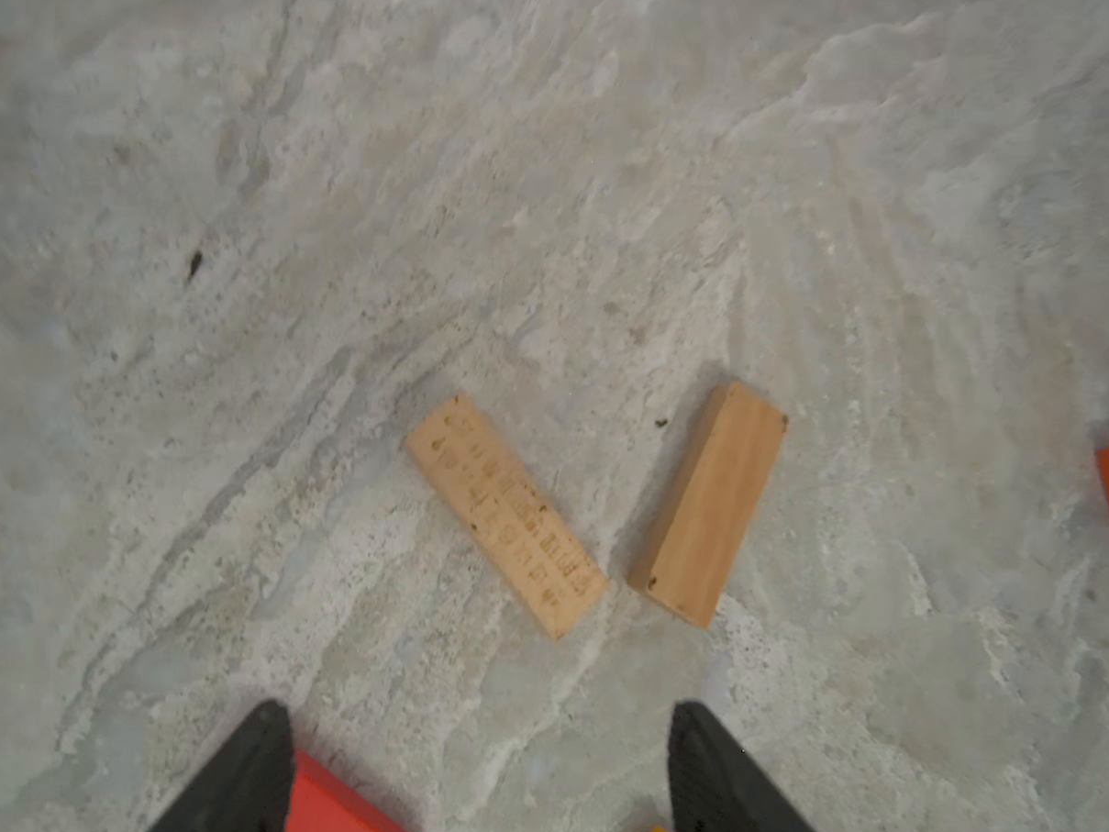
Edge to edge, the small natural-wood block near (x=473, y=471) spans 0.02m.
At its longest, the small natural-wood block near (x=473, y=471) measures roughly 0.07m.
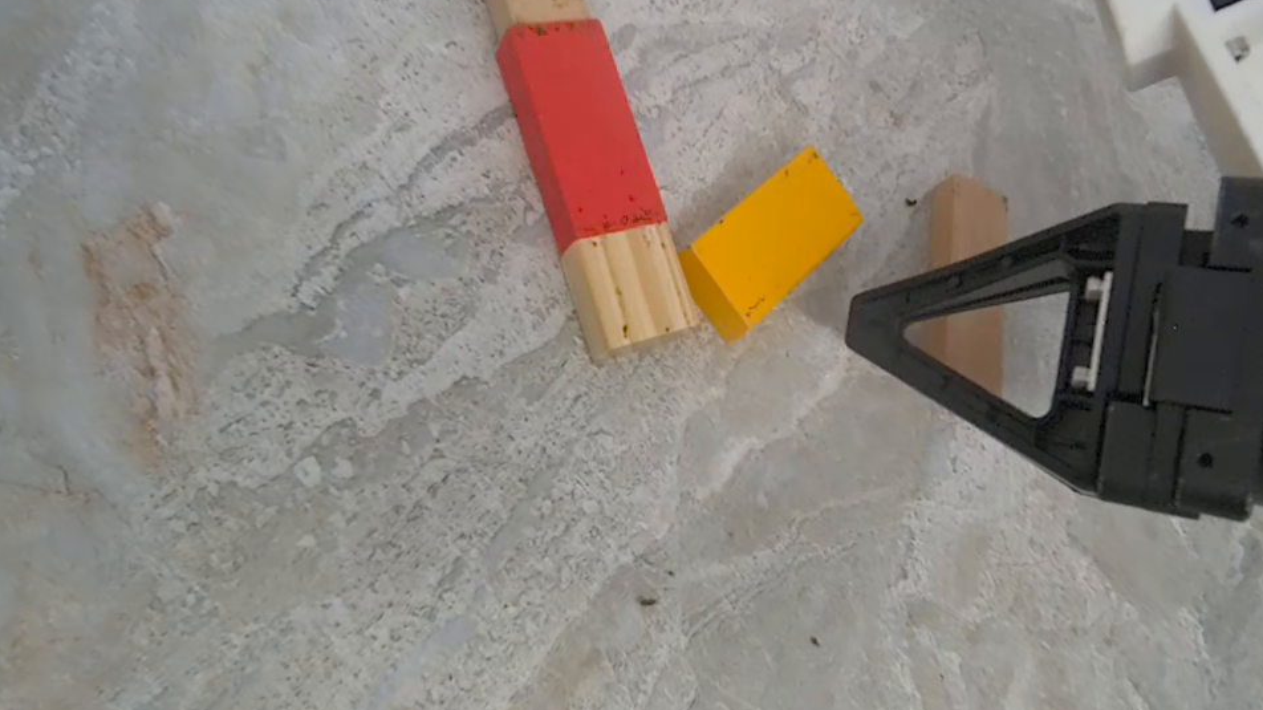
Edge to edge, the yellow-orange block near (x=767, y=244) spans 0.03m.
At its longest, the red block near (x=555, y=61) measures roughly 0.06m.
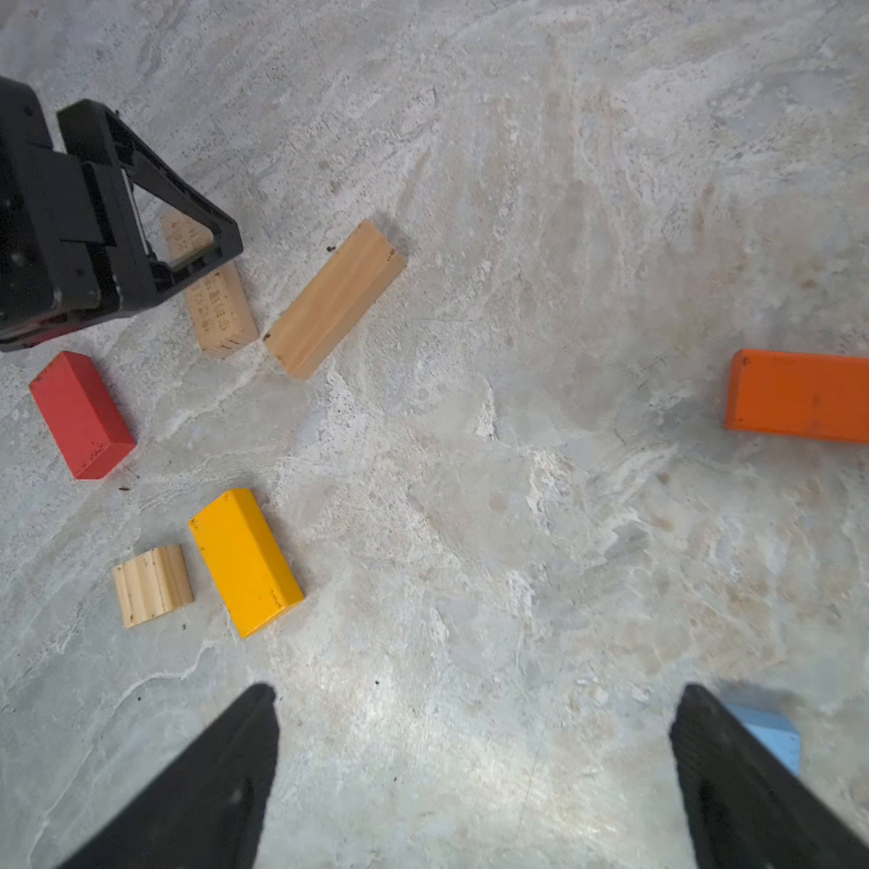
Edge to edge, the yellow block near (x=243, y=556) spans 0.03m.
At its longest, the yellow block near (x=243, y=556) measures roughly 0.06m.
